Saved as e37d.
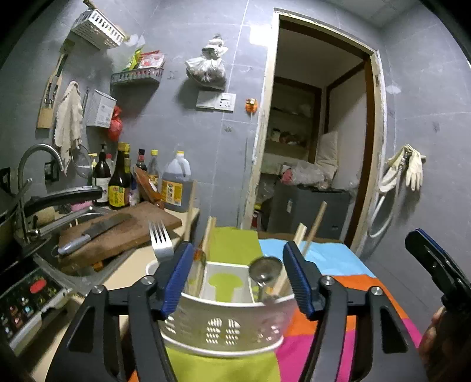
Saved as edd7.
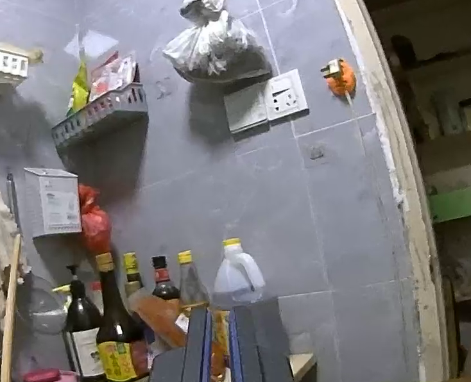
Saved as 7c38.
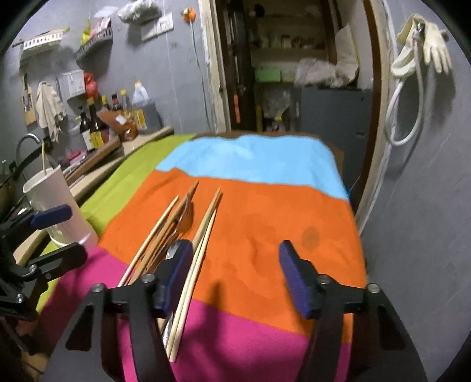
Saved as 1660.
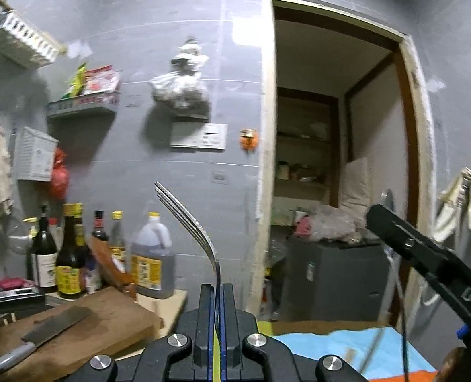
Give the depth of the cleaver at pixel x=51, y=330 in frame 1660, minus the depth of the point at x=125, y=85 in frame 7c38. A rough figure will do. -13in
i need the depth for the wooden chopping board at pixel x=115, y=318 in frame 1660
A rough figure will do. 16in
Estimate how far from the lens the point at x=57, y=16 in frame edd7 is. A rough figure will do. 41in
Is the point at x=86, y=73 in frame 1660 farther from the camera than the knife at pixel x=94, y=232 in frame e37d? Yes
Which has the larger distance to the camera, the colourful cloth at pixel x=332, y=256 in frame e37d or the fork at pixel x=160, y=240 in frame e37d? The colourful cloth
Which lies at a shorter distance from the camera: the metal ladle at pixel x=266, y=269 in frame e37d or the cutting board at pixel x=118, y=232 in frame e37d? The metal ladle
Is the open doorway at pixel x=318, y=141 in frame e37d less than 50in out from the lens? No
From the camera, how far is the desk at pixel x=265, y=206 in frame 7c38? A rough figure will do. 9in
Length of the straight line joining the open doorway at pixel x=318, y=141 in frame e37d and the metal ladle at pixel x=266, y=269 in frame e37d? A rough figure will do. 82in
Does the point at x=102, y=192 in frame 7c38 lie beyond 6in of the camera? Yes
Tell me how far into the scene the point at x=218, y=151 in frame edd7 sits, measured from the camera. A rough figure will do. 33in
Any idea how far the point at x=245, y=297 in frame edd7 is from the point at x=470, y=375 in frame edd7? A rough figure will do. 51in
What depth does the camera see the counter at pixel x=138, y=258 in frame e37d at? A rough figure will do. 14in
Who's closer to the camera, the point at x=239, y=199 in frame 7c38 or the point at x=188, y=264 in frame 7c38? The point at x=188, y=264 in frame 7c38
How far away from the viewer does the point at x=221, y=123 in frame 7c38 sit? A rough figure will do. 28in
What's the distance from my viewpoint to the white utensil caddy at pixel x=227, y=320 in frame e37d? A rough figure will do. 6in
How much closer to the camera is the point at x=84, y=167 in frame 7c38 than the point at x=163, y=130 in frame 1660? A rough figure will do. 14in
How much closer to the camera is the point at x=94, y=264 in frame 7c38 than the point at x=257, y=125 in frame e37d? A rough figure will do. 23in
